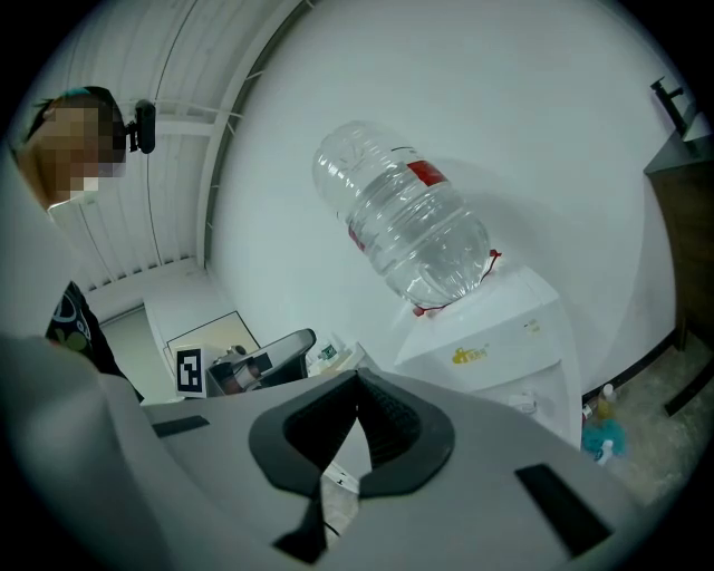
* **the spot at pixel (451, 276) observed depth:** 11.0 inches
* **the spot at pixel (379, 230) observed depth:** 11.4 inches
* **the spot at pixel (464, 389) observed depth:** 10.2 inches
